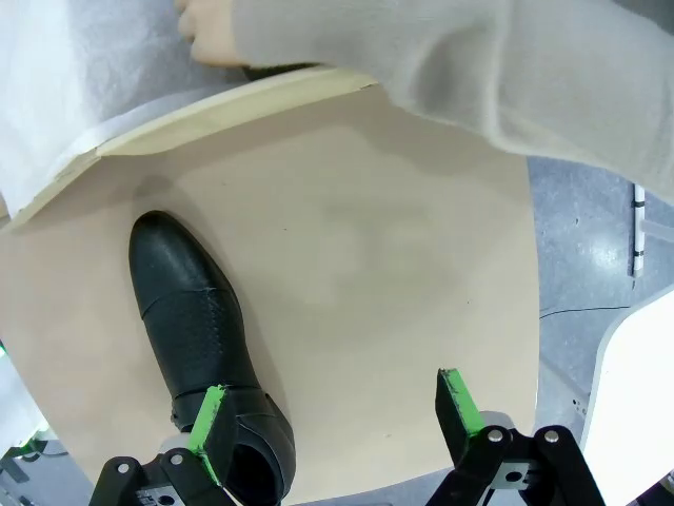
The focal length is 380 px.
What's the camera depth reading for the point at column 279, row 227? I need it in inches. 12.2 in
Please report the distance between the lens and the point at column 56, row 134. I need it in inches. 6.7 in
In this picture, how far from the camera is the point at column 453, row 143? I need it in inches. 11.8 in
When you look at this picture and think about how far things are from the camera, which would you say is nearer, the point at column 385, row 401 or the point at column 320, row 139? The point at column 320, row 139
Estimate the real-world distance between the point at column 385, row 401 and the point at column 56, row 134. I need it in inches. 14.2 in
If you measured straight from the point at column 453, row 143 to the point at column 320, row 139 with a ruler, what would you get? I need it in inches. 4.3 in
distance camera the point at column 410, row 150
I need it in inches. 11.7 in
